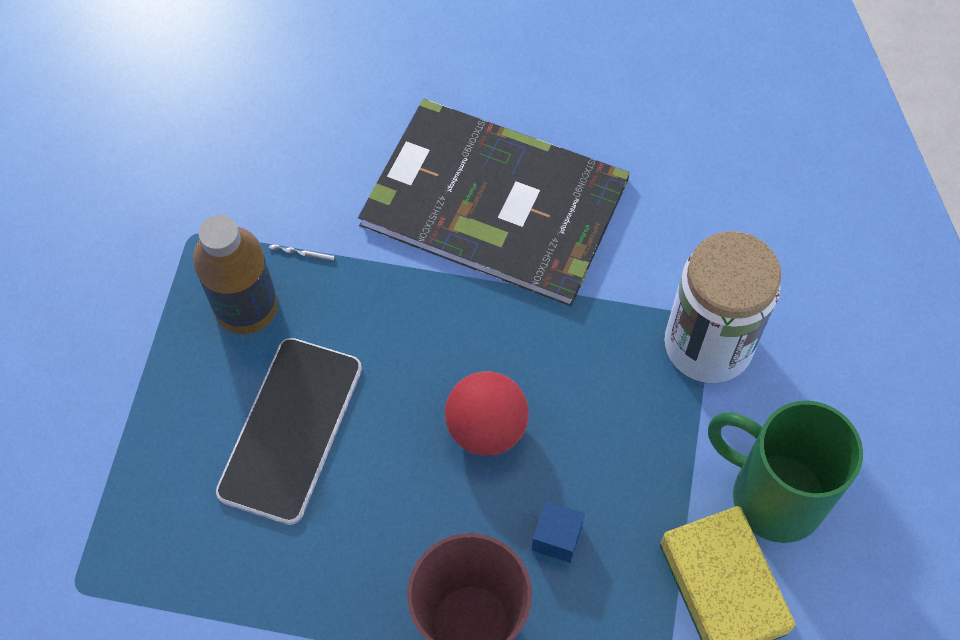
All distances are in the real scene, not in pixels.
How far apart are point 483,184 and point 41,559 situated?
48.0 centimetres

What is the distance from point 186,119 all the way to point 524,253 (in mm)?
343

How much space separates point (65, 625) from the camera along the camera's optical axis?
99.4cm

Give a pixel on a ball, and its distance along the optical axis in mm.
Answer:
(486, 413), 999 mm

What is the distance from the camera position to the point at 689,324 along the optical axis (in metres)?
1.006

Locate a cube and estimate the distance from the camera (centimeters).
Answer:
(557, 531), 99.1 centimeters

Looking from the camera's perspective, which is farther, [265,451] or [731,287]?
[265,451]

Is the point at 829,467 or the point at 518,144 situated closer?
the point at 829,467

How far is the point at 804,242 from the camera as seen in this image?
1136 mm

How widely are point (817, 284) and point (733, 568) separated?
27.7 centimetres

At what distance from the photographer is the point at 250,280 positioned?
1.029 meters

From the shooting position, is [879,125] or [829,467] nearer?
[829,467]

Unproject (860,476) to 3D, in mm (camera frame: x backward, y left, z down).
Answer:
(-1042, -305, 125)

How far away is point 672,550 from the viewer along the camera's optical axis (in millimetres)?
986

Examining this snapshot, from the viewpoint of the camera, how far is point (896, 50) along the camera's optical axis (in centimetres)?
232.2

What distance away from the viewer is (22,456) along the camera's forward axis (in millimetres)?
1054

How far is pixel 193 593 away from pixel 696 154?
0.578m

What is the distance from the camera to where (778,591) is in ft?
3.186

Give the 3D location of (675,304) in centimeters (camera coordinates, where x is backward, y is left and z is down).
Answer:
(-102.6, -15.4, -1.2)
